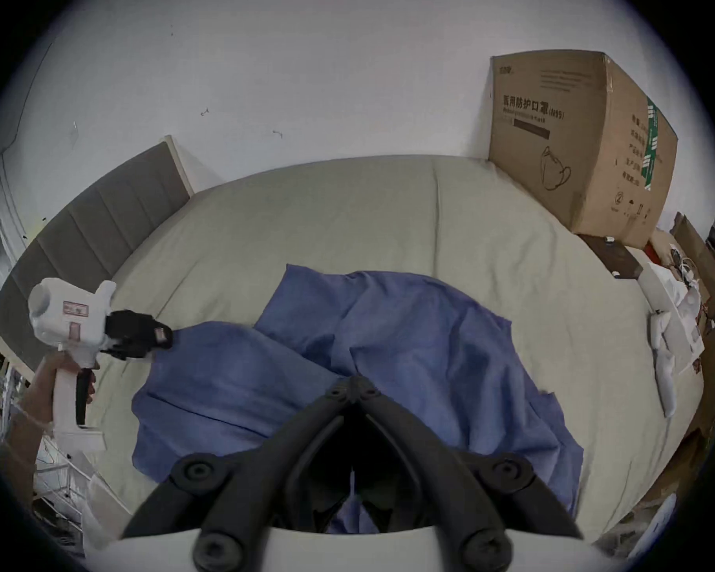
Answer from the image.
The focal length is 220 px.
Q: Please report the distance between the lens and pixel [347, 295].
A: Pixel [347, 295] sits about 11.7 inches away.
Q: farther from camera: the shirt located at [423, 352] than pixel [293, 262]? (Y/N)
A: N
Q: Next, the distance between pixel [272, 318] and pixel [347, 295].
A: Around 4.1 inches.
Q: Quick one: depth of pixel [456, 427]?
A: Close to 6.7 inches.
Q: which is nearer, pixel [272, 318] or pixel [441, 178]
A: Pixel [272, 318].
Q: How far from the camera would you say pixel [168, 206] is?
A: I'd say 29.9 inches.
